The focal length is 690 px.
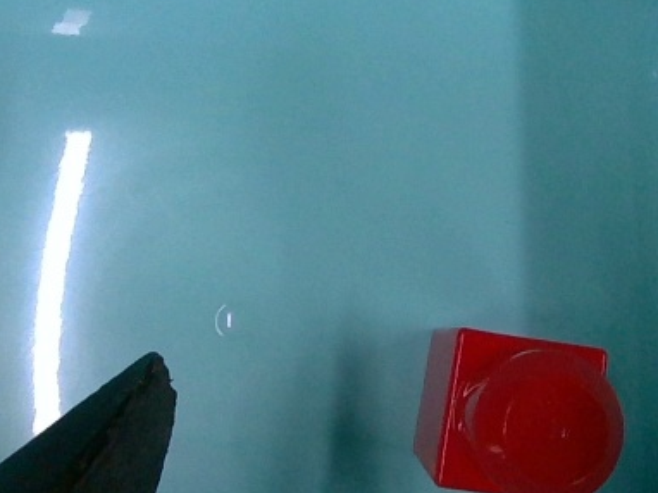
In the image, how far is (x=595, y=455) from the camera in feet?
0.377

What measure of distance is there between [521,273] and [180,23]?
0.364 ft

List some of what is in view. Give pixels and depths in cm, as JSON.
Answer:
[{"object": "red block", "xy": [521, 416], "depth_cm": 11.6}]

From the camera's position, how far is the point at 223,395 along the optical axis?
17.2cm

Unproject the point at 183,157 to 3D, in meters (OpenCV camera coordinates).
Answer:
(-0.037, -0.023, 0.180)

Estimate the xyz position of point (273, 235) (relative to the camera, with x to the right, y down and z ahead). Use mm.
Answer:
(-14, -3, 177)

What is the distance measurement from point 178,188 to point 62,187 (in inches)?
1.11

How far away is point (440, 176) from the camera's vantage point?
0.179 m

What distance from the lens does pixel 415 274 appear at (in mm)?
176

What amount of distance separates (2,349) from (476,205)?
0.398 feet

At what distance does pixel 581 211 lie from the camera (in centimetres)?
17.8

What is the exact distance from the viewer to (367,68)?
183 mm

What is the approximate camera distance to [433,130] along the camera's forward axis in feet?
0.594

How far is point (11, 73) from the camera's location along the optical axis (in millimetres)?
184

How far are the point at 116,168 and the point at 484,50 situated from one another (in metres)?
0.101
